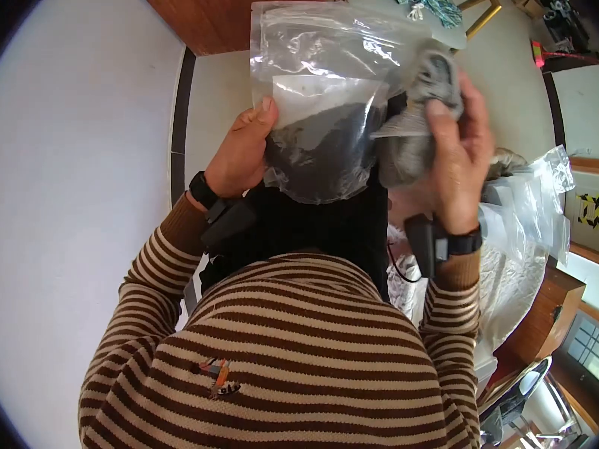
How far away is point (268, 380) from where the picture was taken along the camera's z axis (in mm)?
144

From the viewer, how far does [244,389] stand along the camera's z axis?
129 millimetres

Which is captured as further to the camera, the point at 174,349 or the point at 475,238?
the point at 475,238

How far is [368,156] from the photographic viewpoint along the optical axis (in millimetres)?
277

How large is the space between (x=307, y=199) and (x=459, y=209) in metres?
0.191

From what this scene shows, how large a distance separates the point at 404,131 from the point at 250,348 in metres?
0.232

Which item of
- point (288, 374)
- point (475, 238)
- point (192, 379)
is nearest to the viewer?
point (192, 379)

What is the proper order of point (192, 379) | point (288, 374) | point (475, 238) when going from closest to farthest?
1. point (192, 379)
2. point (288, 374)
3. point (475, 238)

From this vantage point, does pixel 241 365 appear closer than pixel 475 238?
Yes

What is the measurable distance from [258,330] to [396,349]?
5.20 inches

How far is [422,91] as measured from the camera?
0.155 m

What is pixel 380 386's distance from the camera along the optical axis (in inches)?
6.11

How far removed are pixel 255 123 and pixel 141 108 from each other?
2.466ft

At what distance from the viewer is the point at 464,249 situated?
202 mm

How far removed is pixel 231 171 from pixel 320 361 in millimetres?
208

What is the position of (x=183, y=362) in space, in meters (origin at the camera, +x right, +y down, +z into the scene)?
(-0.094, 0.109, 0.142)

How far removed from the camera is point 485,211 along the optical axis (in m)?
0.440

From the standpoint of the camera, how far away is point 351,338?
0.618 ft

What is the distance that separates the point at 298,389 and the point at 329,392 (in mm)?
27

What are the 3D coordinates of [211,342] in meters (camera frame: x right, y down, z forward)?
(-0.073, 0.096, 0.161)

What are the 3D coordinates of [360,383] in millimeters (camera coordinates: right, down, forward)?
(52, 136, 158)

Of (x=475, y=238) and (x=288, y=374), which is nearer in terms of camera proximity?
(x=288, y=374)

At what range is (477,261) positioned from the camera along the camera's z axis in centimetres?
21.0
